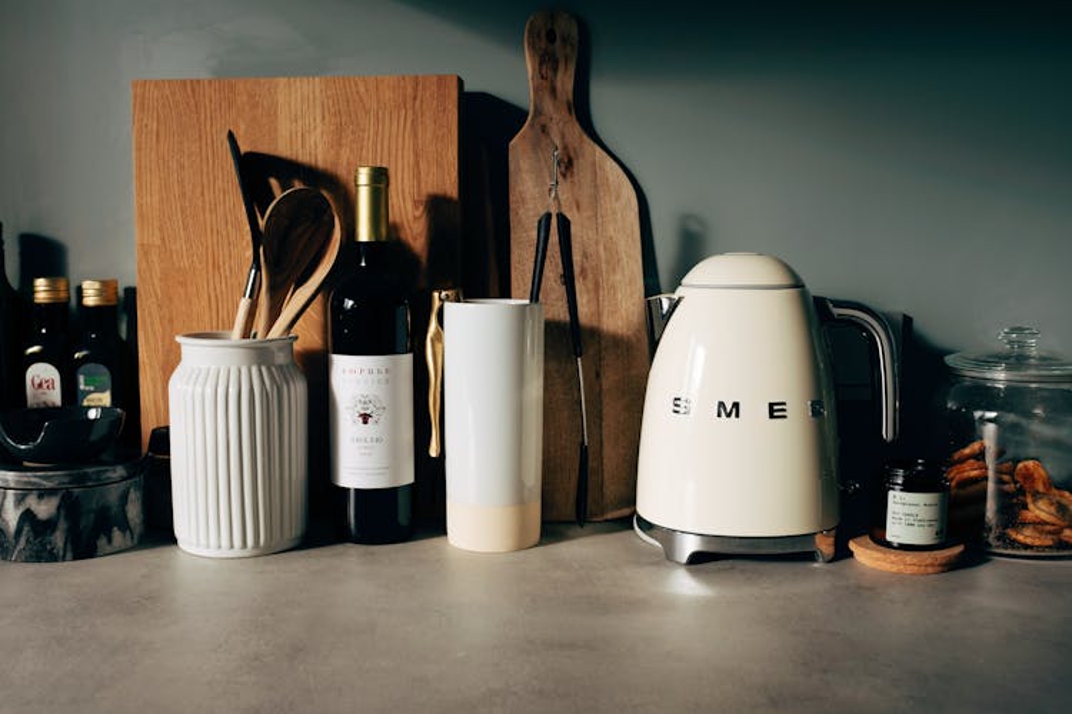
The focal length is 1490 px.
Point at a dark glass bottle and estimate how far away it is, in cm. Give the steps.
Position in the image: (372, 379)
Endpoints: (369, 167), (375, 541)
Size in pixels = sqrt((375 - 369)^2 + (541 - 167)^2) = 374 px
Physical size: about 30.1 cm
Depth = focal length * physical size / size in pixels = 1490 * 30.1 / 374 = 119.9 cm
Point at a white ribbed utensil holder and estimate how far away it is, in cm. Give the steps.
Position in the image: (239, 444)
Endpoints: (227, 333), (242, 556)
Size in pixels = sqrt((242 - 227)^2 + (556 - 333)^2) = 224 px
Physical size: about 17.6 cm
Depth = focal length * physical size / size in pixels = 1490 * 17.6 / 224 = 117.1 cm
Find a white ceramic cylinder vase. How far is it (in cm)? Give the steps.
Position in the image: (492, 423)
Endpoints: (492, 300), (492, 551)
Size in pixels = 551 - 300 = 251 px
Physical size: about 20.1 cm
Depth = focal length * physical size / size in pixels = 1490 * 20.1 / 251 = 119.3 cm
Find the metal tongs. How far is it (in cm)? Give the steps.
Position in the image: (572, 314)
Endpoints: (555, 146), (583, 523)
Size in pixels = sqrt((583 - 555)^2 + (523 - 146)^2) = 378 px
Physical size: about 32.0 cm
Depth = focal length * physical size / size in pixels = 1490 * 32.0 / 378 = 126.1 cm
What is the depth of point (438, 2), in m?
1.304
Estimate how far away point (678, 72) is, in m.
1.309
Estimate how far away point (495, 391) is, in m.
1.178
